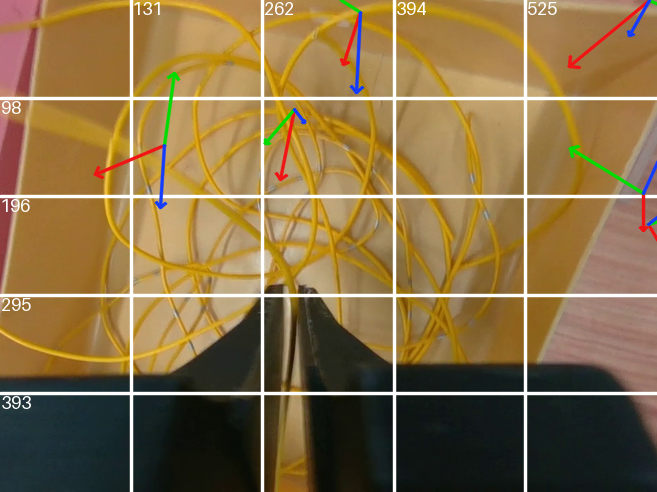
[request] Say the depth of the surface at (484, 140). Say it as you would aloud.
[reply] seventeen centimetres
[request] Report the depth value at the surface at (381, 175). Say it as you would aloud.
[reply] eighteen centimetres
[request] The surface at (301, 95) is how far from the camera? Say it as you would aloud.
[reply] eighteen centimetres
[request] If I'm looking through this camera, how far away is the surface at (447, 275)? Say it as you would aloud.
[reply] eighteen centimetres
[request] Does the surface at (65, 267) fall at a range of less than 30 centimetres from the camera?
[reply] yep
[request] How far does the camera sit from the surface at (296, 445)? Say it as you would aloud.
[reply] twenty centimetres
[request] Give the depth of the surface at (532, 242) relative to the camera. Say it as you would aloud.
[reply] seventeen centimetres
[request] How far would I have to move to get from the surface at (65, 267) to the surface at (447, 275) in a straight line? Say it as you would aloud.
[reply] sixteen centimetres
